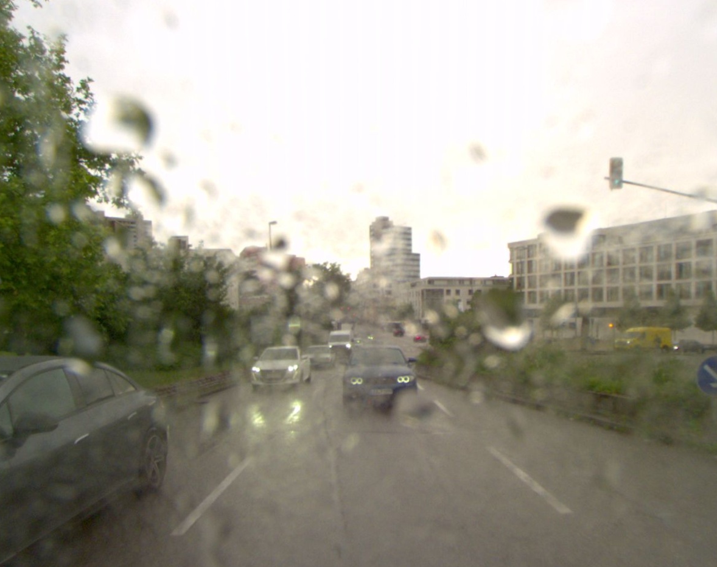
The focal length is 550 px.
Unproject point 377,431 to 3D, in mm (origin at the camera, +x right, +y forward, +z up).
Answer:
(351, 9751, -2687)

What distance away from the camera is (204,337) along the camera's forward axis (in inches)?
1016

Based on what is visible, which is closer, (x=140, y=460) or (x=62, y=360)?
(x=140, y=460)

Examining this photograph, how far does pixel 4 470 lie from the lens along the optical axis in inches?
136

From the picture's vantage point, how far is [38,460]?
3689mm

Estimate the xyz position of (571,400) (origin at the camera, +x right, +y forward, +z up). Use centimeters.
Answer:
(417, 1060, -231)

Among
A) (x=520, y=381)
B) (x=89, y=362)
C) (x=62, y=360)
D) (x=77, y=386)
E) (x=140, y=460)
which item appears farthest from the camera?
(x=62, y=360)

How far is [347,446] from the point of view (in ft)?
27.8

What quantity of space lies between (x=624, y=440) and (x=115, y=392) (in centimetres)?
701

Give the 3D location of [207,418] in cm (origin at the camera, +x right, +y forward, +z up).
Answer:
(-344, 1237, -308)

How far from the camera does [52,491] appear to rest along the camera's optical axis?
384 cm

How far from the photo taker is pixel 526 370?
13499 mm

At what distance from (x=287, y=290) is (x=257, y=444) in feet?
168

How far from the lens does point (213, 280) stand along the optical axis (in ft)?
80.0

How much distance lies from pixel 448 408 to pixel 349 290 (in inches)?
1922

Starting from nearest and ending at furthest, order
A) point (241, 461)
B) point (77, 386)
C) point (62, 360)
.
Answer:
point (77, 386), point (241, 461), point (62, 360)

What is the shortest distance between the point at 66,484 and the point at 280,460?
12.8 ft

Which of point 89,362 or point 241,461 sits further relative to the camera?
point 89,362

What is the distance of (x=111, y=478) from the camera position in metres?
4.72

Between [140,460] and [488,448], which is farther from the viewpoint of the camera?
[488,448]

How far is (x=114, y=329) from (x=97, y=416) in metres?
13.5

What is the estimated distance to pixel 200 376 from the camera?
18820mm

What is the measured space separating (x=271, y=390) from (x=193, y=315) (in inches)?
279
